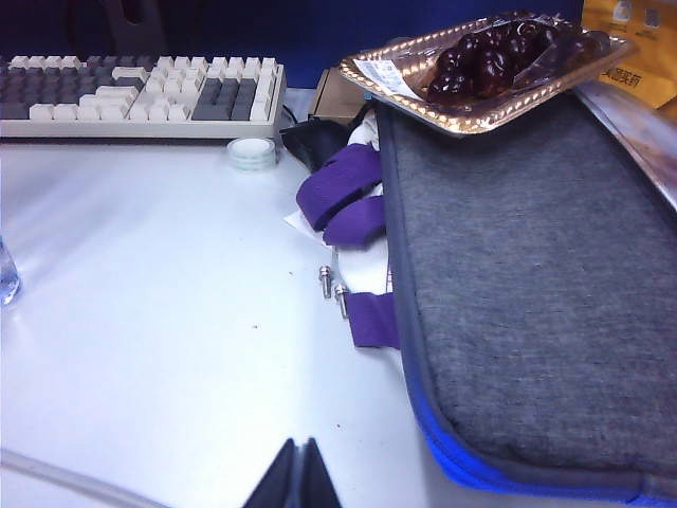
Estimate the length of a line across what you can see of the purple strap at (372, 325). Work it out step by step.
True span ≈ 3.1 cm
Edge pixels: (372, 293), (372, 346)
Span in pixels = 346 - 293 = 53 px
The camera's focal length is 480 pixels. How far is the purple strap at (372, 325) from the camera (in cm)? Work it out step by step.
Distance = focal length · true span / span in pixels = 480 · 3.1 / 53 = 28.1 cm
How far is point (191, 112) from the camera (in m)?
0.50
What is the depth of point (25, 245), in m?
0.37
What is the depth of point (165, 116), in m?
0.49
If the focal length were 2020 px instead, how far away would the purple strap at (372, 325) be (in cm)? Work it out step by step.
Distance = focal length · true span / span in pixels = 2020 · 3.1 / 53 = 118.2 cm
